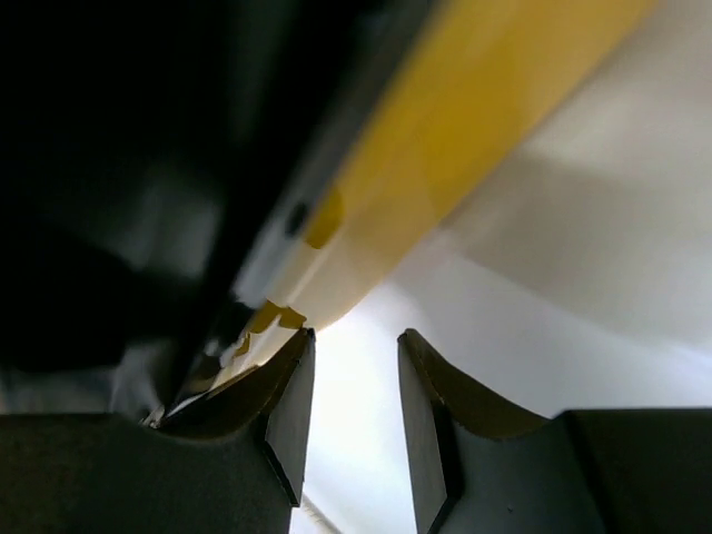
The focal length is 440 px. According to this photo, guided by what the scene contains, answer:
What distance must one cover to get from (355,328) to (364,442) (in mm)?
78

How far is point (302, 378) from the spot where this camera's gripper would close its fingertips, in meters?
0.035

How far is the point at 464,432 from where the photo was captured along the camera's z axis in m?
0.062

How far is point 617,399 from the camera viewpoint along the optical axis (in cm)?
14.6

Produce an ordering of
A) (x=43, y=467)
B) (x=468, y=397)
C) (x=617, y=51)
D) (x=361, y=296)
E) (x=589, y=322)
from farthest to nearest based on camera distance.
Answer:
(x=361, y=296), (x=589, y=322), (x=617, y=51), (x=468, y=397), (x=43, y=467)

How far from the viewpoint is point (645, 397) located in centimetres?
14.0

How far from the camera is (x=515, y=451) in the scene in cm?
4.4

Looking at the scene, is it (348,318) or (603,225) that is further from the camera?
(348,318)

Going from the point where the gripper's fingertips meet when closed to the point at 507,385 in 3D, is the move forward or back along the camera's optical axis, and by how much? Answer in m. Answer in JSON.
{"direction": "forward", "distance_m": 0.027}

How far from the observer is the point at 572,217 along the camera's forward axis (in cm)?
13.8

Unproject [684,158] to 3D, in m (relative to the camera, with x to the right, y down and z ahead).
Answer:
(0.084, -0.030, 0.114)

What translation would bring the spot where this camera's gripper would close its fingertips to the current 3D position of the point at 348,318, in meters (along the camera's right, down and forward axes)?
(-0.005, 0.003, 0.084)

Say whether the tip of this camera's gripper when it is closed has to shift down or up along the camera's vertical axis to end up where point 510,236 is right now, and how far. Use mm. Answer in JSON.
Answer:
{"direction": "up", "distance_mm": 34}

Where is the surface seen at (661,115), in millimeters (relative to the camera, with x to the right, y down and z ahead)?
(78, -41, 114)

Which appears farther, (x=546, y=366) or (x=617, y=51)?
(x=546, y=366)

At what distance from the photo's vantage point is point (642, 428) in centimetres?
3.3

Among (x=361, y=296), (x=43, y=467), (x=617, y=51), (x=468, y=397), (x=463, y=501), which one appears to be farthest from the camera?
(x=361, y=296)

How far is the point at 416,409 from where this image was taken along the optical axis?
10.8 cm

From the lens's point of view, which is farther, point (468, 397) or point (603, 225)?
point (603, 225)

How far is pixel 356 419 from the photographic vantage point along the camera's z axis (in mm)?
260

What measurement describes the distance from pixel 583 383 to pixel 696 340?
0.039m

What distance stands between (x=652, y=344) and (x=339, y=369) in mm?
163

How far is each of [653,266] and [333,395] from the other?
19.3cm

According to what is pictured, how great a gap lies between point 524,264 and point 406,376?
0.060 meters

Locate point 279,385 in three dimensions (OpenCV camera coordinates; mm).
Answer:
(-18, 24, 93)

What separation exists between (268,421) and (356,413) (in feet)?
0.626

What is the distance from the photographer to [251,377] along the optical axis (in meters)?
0.098
